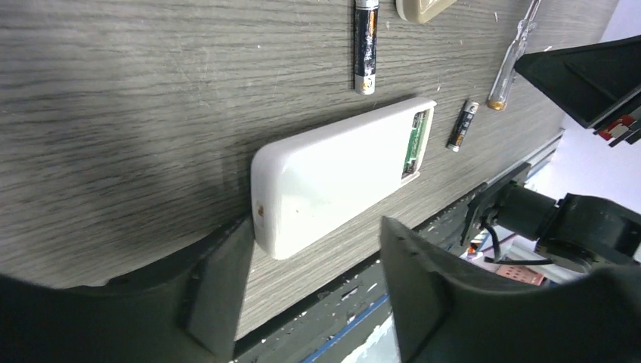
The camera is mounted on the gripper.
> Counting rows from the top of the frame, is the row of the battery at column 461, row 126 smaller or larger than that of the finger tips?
smaller
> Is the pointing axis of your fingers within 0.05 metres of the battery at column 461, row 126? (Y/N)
N
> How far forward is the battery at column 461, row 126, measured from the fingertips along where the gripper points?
12.2 centimetres
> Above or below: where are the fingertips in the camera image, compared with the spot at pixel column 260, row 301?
above
